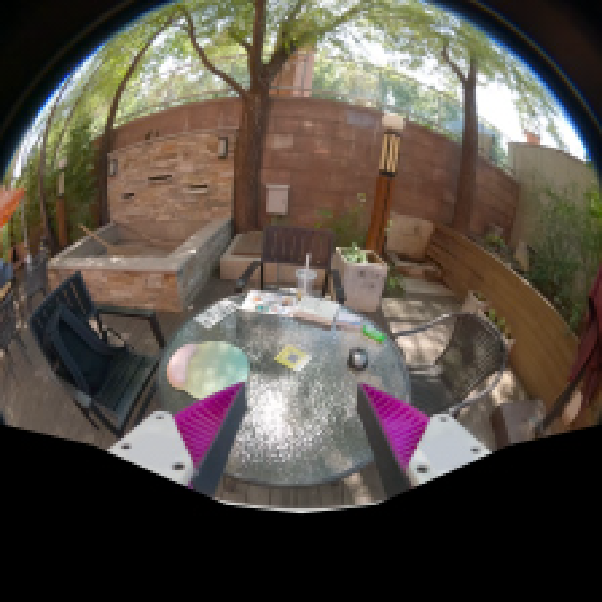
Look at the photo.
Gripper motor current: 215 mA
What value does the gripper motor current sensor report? 215 mA
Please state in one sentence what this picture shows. The picture shows a wide-angle view of an outdoor patio, with a gripper reaching towards a round glass table that holds several small items.
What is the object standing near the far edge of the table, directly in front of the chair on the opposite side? It is a clear cup with a straw.
What distance separates the brick wall at [296, 162] from the tree trunk at [262, 108]? I need it in feet. The distance is about 3.4 ft.
The round multicoloured disc at [208, 364] vs the spot at pixel [229, 192]: is the first one farther from the camera? nope
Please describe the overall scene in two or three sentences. The scene is a sunlit patio enclosed by walls and shaded by trees, with a round glass-topped table surrounded by dark chairs. Papers, a clear cup with a straw, a pastel mat and other small items rest on the table. Two gripper fingers with magenta ribbed surfaces extend into the foreground.
Distance of the stone raised bed at [135, 262] from the lens? I need it in feet. Approximately 6.0 ft.
